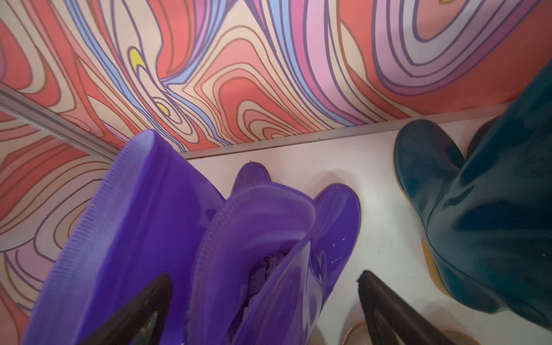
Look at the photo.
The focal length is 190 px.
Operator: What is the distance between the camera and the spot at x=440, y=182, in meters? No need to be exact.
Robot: 0.24 m
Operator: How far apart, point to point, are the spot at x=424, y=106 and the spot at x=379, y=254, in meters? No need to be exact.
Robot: 0.27 m
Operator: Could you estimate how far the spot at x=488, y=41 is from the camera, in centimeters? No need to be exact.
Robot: 27 cm
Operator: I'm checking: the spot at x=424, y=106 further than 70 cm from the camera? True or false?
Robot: false
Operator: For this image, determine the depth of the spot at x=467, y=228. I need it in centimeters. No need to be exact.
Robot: 16 cm
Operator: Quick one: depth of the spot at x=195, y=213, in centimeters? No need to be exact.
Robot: 18 cm
